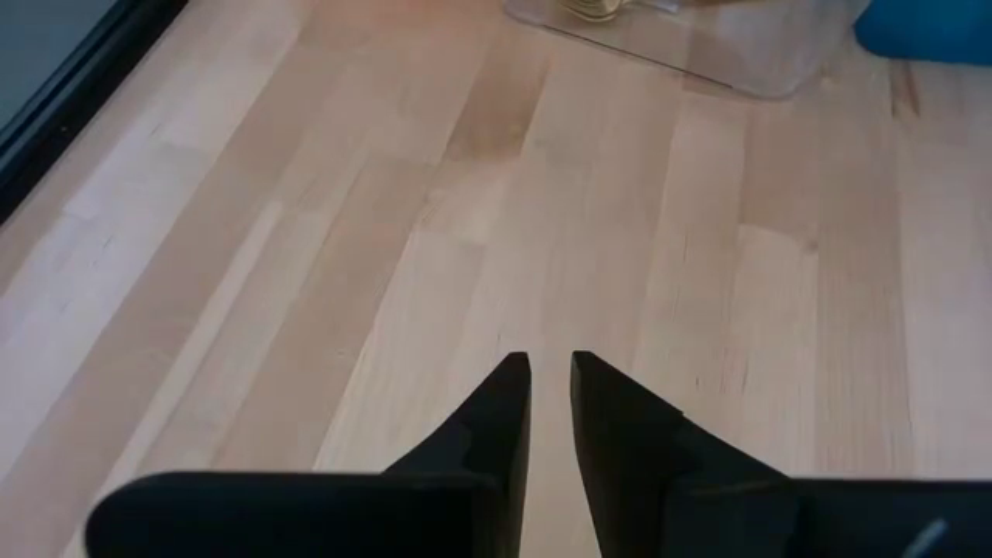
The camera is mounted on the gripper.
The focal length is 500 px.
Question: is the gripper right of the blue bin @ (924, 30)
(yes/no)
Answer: no

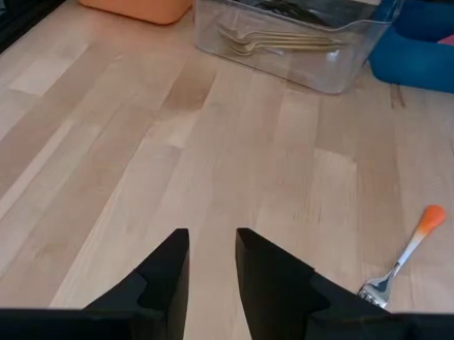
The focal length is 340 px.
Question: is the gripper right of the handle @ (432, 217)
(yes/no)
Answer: no

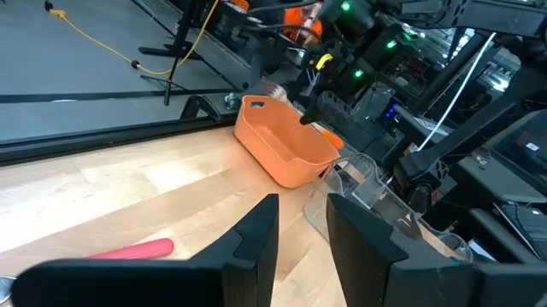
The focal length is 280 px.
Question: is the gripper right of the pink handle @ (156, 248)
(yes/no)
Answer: yes

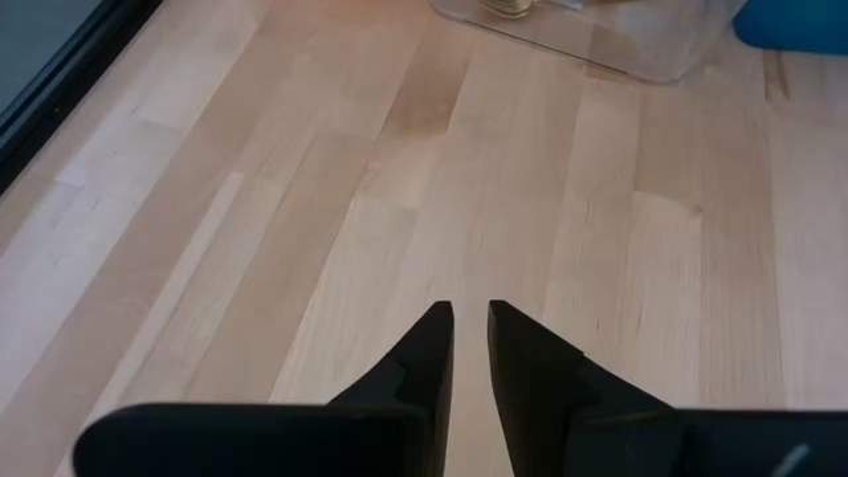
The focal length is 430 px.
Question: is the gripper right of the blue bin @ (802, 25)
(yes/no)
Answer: no

